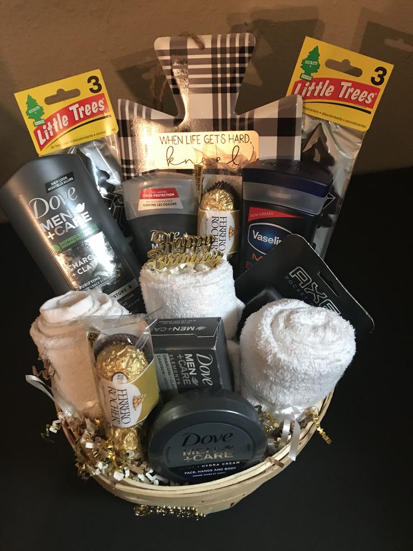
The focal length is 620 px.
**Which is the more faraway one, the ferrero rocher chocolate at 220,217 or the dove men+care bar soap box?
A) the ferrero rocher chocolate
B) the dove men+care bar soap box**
A) the ferrero rocher chocolate

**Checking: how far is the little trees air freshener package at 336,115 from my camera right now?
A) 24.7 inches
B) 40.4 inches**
A) 24.7 inches

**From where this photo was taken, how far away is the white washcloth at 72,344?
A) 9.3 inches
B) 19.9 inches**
B) 19.9 inches

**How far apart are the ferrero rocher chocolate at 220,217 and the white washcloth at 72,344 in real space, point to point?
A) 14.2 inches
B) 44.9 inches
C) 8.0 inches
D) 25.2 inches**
C) 8.0 inches

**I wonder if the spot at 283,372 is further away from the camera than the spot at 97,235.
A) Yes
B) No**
B) No

